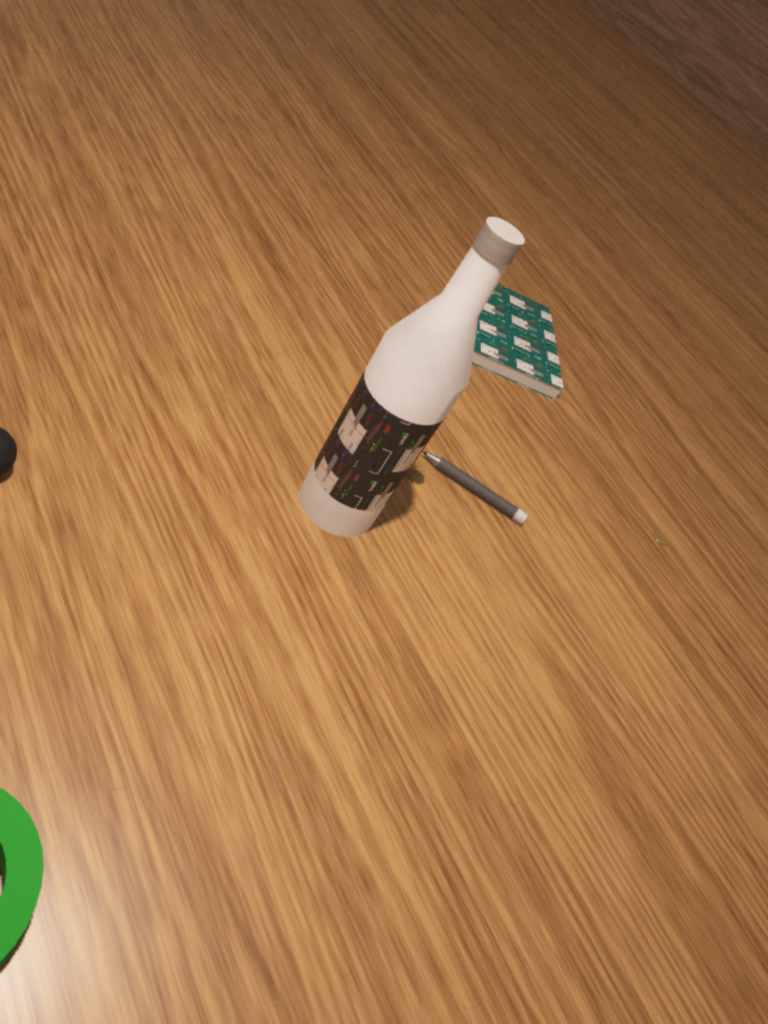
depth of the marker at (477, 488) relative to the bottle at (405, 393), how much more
From the camera, the marker at (477, 488) is more distant than the bottle at (405, 393) by 23.5 cm.
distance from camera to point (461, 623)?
The camera depth at point (461, 623) is 68.6 cm.
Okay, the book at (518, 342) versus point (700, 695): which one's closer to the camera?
Checking the book at (518, 342) against point (700, 695), the one with less depth is point (700, 695).
